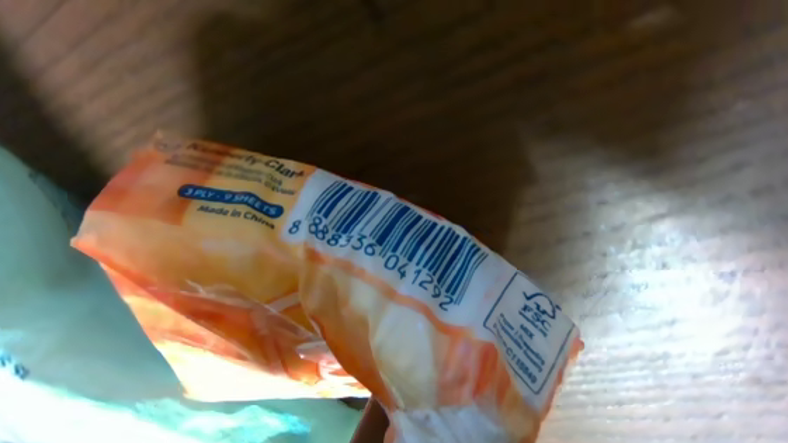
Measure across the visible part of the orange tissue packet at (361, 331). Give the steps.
Real size ≈ 7.3 cm
Edges: (98, 197), (541, 423)
Size in the image = √((541 − 98)² + (423 − 197)²) = 497 px
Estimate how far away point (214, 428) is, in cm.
9.2
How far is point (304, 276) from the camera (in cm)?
6.4
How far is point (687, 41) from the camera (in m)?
0.061
